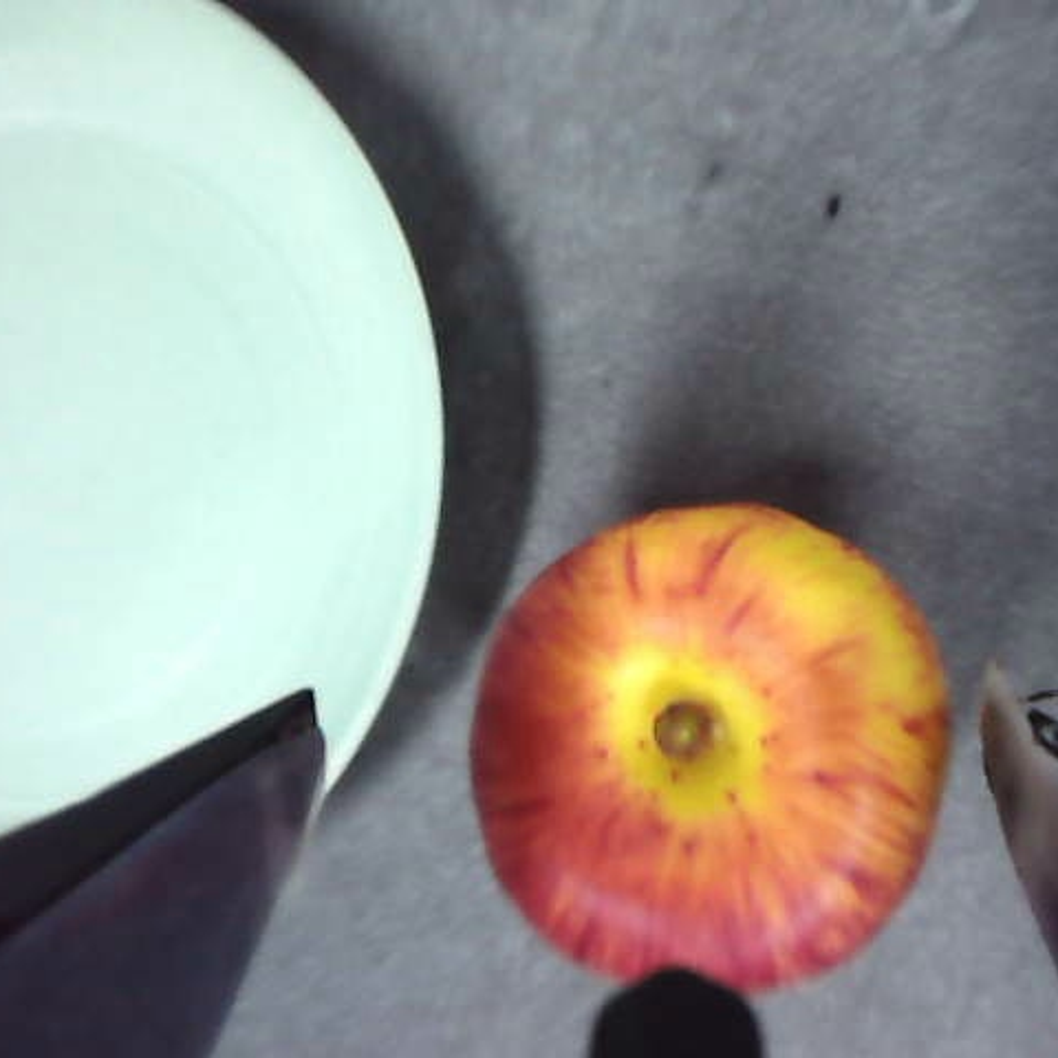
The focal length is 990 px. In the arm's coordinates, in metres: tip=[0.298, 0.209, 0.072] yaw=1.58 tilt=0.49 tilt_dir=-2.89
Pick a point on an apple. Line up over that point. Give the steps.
Apple: pixel (708, 739)
Spot straight below the gripper: (660, 717)
Error right in the image ≈ 0.007 m
Error up in the image ≈ -0.003 m
Image right, in the arm's axes = (cos(yaw), sin(yaw)) = (cos(1.58), sin(1.58)) = (-0.009, 1.000)
Image up, in the arm's axes = (-sin(yaw), cos(yaw)) = (-1.000, -0.009)
Move = error right × image right + error up × image up = 0.007 × (-0.009, 1.000) + (-0.003) × (-1.000, -0.009) = (0.003, 0.007) m
Target = tip + move = (0.298, 0.209) + (0.003, 0.007) = (0.301, 0.216) m
Length of the move = √(0.003² + 0.007²) = 0.008 m
Already lined up (within 0.02 m)? 0.008 < 0.02, so yes
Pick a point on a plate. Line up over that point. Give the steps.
Plate: pixel (137, 417)
Spot straight below the gripper: (660, 717)
Error right in the image ≈ -0.114 m
Error up in the image ≈ 0.054 m
Image right, in the arm's axes = (cos(yaw), sin(yaw)) = (cos(1.58), sin(1.58)) = (-0.009, 1.000)
Image up, in the arm's axes = (-sin(yaw), cos(yaw)) = (-1.000, -0.009)
Move = error right × image right + error up × image up = -0.114 × (-0.009, 1.000) + 0.054 × (-1.000, -0.009) = (-0.053, -0.114) m
Target = tip + move = (0.298, 0.209) + (-0.053, -0.114) = (0.245, 0.095) m
Length of the move = √((-0.053)² + (-0.114)²) = 0.126 m
Already lined up (within 0.02 m)? 0.126 ≥ 0.02, so no
